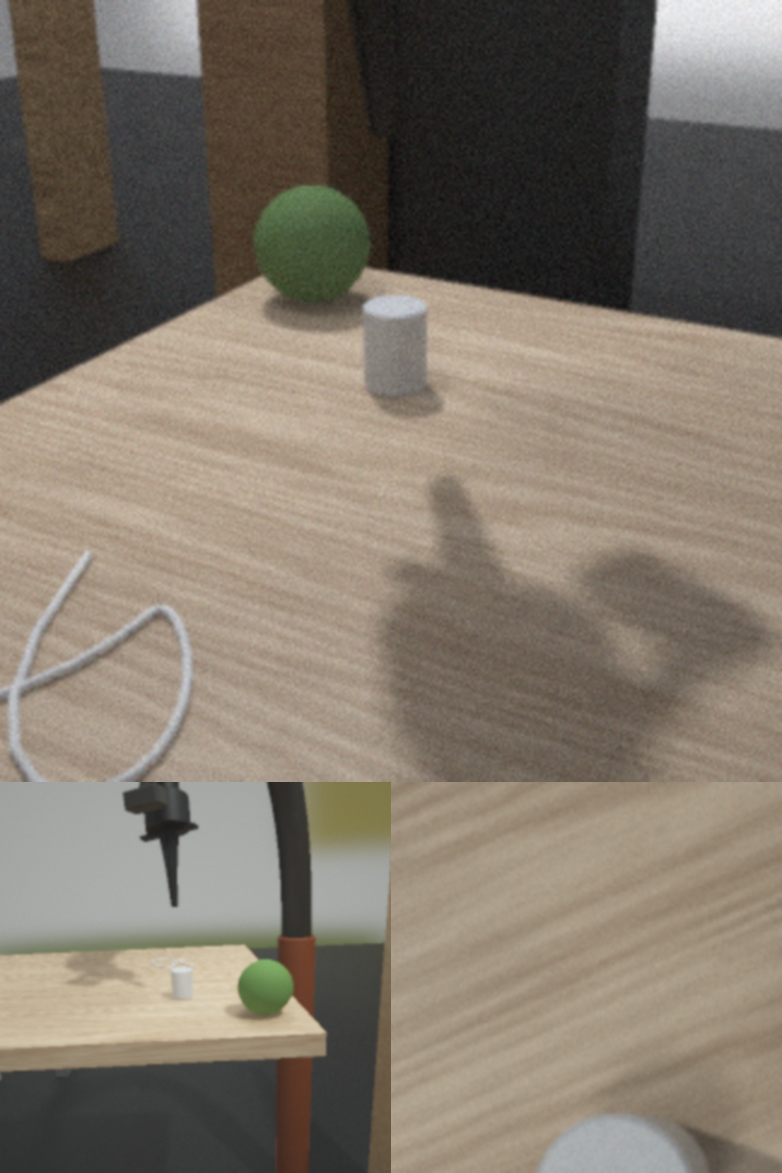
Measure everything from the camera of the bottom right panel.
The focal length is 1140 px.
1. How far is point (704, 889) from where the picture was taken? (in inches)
Approx. 10.0 in.
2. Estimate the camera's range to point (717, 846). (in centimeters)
Approx. 25.4 cm.
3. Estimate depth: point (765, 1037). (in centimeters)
Approx. 24.7 cm.
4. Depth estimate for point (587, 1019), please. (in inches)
Approx. 10.0 in.
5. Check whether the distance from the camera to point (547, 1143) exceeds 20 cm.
Yes.
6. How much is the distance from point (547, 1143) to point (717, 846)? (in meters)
Approx. 0.076 m.
